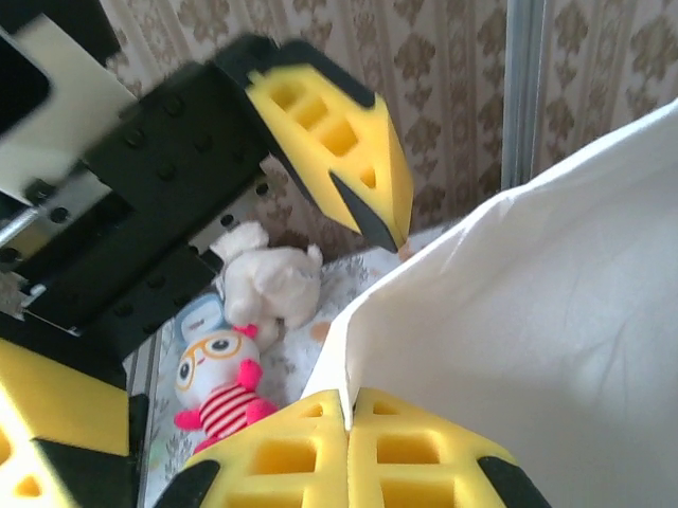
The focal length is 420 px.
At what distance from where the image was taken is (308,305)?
646mm

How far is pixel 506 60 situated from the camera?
681 millimetres

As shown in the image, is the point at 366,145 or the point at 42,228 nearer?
the point at 366,145

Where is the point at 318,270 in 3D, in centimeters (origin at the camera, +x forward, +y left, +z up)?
(65.6, 3.8, -2.6)

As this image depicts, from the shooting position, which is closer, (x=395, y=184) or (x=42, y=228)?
(x=395, y=184)

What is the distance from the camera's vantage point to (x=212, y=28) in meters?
0.552

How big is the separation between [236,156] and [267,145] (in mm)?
12

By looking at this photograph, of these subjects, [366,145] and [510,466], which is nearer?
[510,466]

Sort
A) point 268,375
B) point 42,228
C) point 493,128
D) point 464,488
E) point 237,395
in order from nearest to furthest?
1. point 464,488
2. point 42,228
3. point 237,395
4. point 268,375
5. point 493,128

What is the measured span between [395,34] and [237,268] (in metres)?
0.426

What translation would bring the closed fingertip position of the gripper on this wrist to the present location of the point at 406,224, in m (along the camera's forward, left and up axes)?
(0.019, -0.016, 0.043)

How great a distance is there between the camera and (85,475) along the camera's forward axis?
0.321ft

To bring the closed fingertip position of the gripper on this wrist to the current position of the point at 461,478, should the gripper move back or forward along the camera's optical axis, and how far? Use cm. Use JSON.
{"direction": "back", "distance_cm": 3.6}

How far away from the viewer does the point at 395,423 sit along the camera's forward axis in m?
0.073

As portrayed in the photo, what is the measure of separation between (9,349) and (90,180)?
0.056 meters

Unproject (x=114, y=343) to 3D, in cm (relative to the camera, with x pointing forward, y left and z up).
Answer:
(16.0, 8.9, -3.5)

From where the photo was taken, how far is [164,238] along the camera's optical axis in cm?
15.4

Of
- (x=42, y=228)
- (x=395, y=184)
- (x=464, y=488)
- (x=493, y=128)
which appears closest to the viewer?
(x=464, y=488)

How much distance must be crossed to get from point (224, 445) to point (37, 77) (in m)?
0.110

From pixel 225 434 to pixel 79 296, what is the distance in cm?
40.3

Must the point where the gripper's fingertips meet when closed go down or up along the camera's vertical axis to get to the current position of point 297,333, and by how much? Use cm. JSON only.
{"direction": "down", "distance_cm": 9.2}

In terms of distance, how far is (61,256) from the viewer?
14.2 cm

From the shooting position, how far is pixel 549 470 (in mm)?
158

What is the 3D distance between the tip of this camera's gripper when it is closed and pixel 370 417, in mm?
19

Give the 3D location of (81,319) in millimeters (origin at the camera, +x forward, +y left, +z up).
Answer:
(151, 96, -24)

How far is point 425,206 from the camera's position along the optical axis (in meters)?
0.831

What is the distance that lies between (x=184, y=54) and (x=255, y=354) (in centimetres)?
42.4
